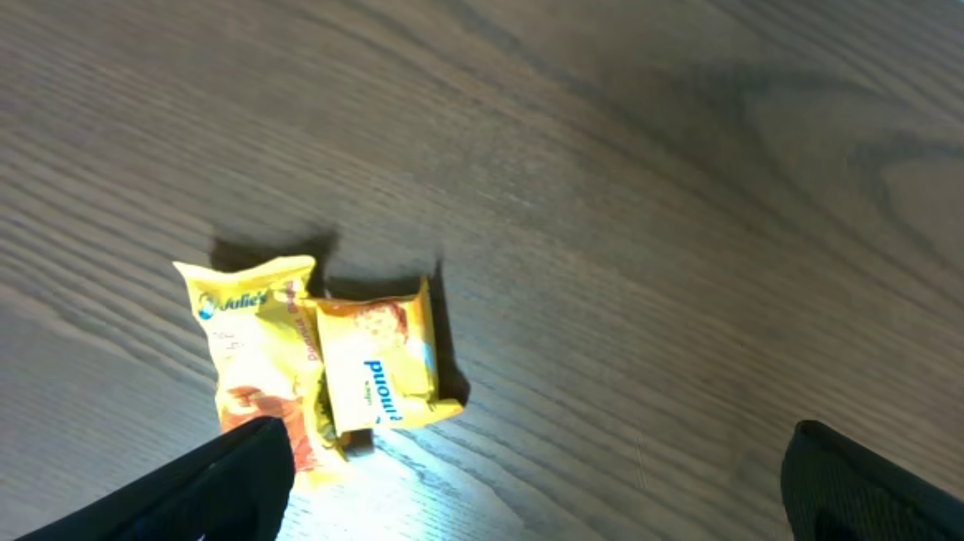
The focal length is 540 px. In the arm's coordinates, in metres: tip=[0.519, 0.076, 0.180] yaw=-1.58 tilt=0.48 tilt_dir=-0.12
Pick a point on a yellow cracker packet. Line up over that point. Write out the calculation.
Yellow cracker packet: pixel (376, 333)
Spot straight below the gripper: (510, 329)
Gap right in the image ≈ -0.064 m
Gap up in the image ≈ 0.000 m
Image right, in the arm's axes = (cos(yaw), sin(yaw)) = (cos(-1.58), sin(-1.58)) = (-0.009, -1.000)
Image up, in the arm's axes = (-sin(yaw), cos(yaw)) = (1.000, -0.009)
Move = gap right × image right + gap up × image up = -0.064 × (-0.009, -1.000) + 0.000 × (1.000, -0.009) = (0.001, 0.064) m
Goal = tip + move = (0.519, 0.076) + (0.001, 0.064) = (0.520, 0.140) m
Length of the move = √(0.001² + 0.064²) = 0.064 m
Lined up to begin with (within 0.02 m)? 0.064 ≥ 0.02, so no
